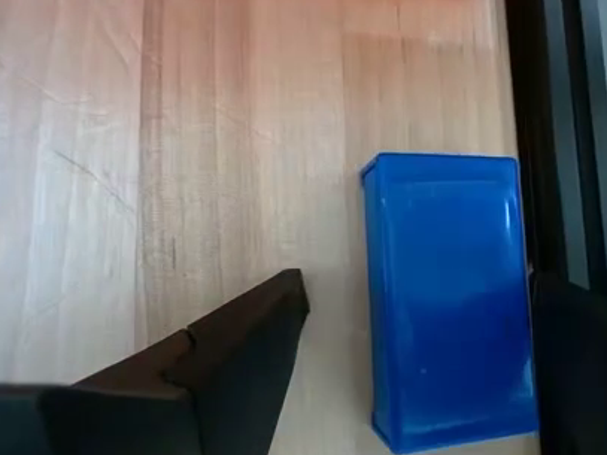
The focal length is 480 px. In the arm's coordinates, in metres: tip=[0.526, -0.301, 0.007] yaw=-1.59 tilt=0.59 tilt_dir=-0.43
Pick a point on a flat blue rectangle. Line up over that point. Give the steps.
Flat blue rectangle: pixel (451, 300)
Where the gripper would land: (414, 291)
Gap right in the image ≈ 0.004 m
Gap up in the image ≈ -0.002 m
Image right, in the arm's axes = (cos(yaw), sin(yaw)) = (cos(-1.59), sin(-1.59)) = (-0.019, -1.000)
Image up, in the arm's axes = (-sin(yaw), cos(yaw)) = (1.000, -0.019)
Move = gap right * image right + gap up * image up = 0.004 * (-0.019, -1.000) + (-0.002) * (1.000, -0.019) = (-0.002, -0.004) m
New position = tip + move = (0.526, -0.301) + (-0.002, -0.004) = (0.524, -0.305) m
Distance to move = sqrt((-0.002)^2 + (-0.004)^2) = 0.004 m
Lined up already (within 0.02 m)? 0.004 < 0.02, so yes
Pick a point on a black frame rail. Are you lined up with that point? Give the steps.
Black frame rail: pixel (563, 158)
Where the gripper would land: (414, 291)
Gap right in the image ≈ 0.042 m
Gap up in the image ≈ 0.035 m
Image right, in the arm's axes = (cos(yaw), sin(yaw)) = (cos(-1.59), sin(-1.59)) = (-0.019, -1.000)
Image up, in the arm's axes = (-sin(yaw), cos(yaw)) = (1.000, -0.019)
Move = gap right * image right + gap up * image up = 0.042 * (-0.019, -1.000) + 0.035 * (1.000, -0.019) = (0.034, -0.043) m
New position = tip + move = (0.526, -0.301) + (0.034, -0.043) = (0.560, -0.344) m
Distance to move = sqrt(0.034^2 + (-0.043)^2) = 0.055 m
Lined up (within 0.02 m)? 0.055 >= 0.02, so no
